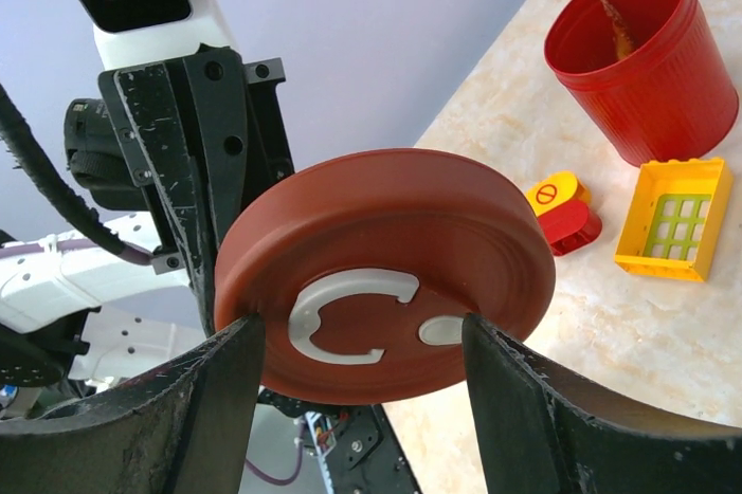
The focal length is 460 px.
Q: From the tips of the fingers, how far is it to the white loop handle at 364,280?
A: 2.2 cm
